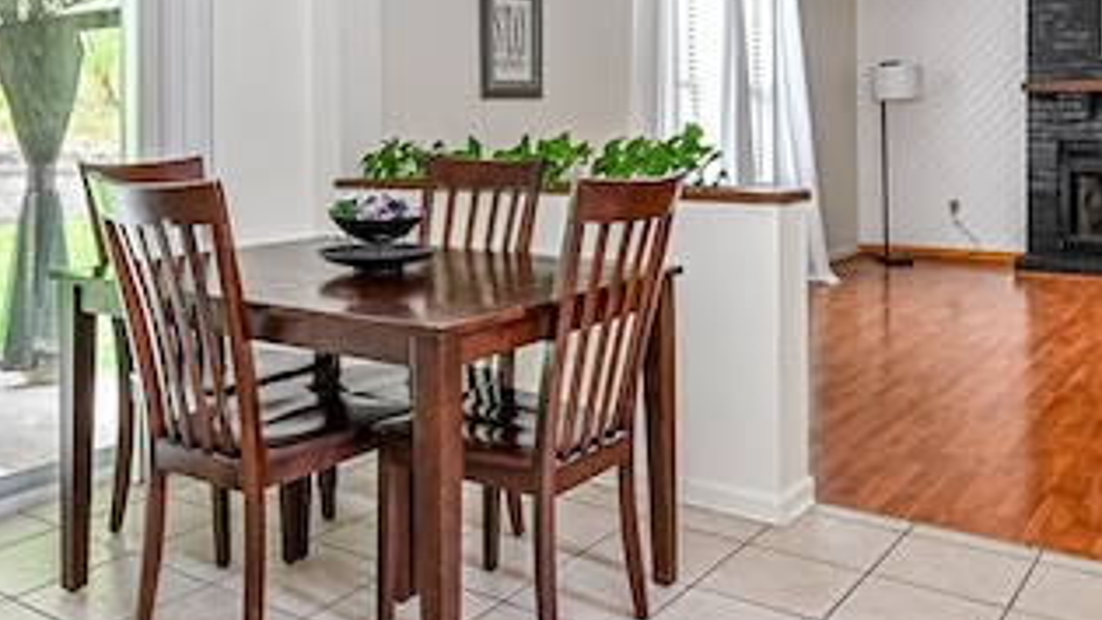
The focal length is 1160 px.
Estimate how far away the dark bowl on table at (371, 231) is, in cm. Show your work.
Endpoints: (332, 220), (421, 219)
Actual size ~ 22.9 cm
Apparent size = sqrt((421 - 332)**2 + (220 - 219)**2) = 89 px
Depth = focal length * actual size / apparent size = 1160 * 22.9 / 89 = 298.5 cm
